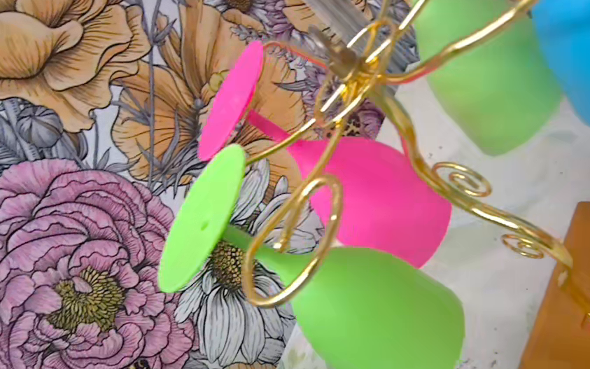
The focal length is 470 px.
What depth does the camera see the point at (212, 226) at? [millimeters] ~223 millimeters
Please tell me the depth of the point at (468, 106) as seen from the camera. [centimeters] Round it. ~33 centimeters
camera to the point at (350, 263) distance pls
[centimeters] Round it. ~26 centimeters
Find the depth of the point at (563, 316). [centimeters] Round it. ~38 centimeters
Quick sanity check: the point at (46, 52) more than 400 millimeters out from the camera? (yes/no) Yes
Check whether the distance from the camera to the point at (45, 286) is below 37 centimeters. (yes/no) No
